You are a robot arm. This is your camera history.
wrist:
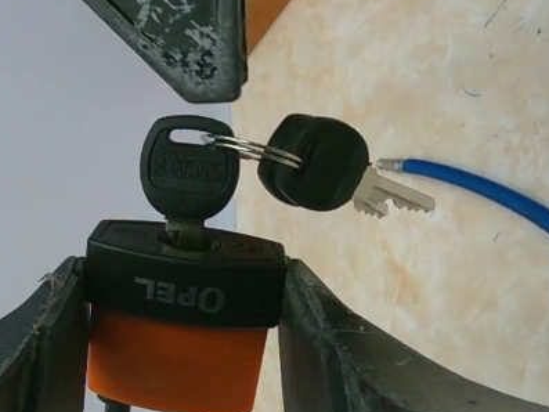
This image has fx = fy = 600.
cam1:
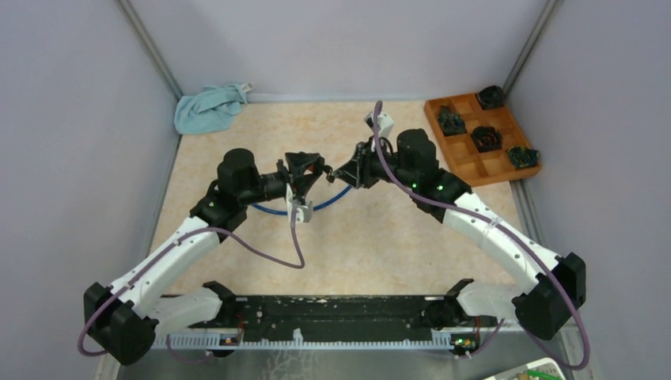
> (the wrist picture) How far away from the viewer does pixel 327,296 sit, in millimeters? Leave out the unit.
120
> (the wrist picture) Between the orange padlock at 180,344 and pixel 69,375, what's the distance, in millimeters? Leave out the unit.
30
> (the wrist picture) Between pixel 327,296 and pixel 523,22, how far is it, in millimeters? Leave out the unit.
354
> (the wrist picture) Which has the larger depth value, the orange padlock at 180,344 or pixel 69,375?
orange padlock at 180,344
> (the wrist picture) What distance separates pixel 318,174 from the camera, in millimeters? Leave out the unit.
142
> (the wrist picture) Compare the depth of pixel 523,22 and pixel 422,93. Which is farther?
pixel 422,93
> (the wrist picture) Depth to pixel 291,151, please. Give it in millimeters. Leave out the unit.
140
